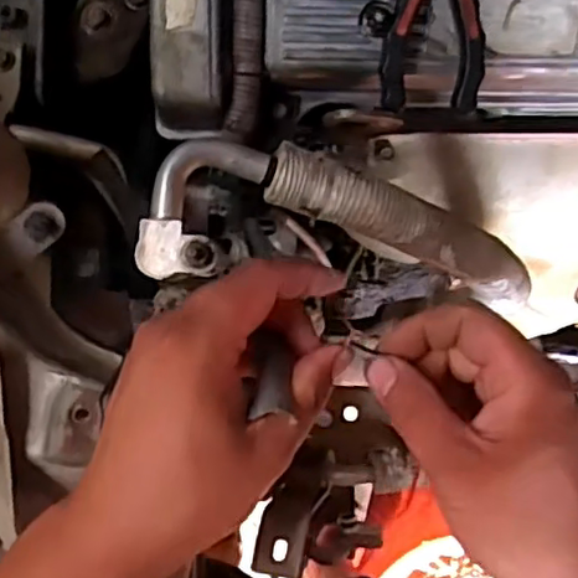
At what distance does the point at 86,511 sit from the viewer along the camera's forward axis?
12.53 inches

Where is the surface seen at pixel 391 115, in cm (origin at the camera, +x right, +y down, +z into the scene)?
(5.6, -9.5, 42.3)

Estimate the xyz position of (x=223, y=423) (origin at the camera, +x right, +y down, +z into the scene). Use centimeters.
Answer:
(-2.7, 5.5, 31.5)

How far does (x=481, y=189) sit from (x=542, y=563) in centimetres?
28.1

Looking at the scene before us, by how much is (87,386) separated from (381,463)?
0.602 ft

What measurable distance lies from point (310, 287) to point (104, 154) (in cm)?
19.8

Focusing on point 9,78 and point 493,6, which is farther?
point 9,78

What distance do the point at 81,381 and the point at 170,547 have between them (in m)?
0.096

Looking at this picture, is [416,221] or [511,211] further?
[511,211]

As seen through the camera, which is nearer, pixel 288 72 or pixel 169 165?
pixel 169 165

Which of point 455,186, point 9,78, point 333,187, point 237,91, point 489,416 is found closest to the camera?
point 489,416

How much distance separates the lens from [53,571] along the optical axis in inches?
12.12

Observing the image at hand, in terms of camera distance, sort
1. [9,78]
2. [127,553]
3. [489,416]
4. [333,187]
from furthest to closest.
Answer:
1. [9,78]
2. [333,187]
3. [489,416]
4. [127,553]

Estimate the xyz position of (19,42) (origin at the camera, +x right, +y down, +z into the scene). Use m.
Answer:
(-0.172, -0.157, 0.488)

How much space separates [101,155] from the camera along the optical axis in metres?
0.481

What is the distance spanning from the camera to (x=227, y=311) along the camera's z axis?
0.318m

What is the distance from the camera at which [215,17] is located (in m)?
0.403

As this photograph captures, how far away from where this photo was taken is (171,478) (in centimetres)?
30.7

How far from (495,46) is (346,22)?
84 millimetres

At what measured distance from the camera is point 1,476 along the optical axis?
1.165ft

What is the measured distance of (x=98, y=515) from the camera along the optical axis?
0.313 meters

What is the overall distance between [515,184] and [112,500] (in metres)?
0.356

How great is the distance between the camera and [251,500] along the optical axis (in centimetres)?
32.6
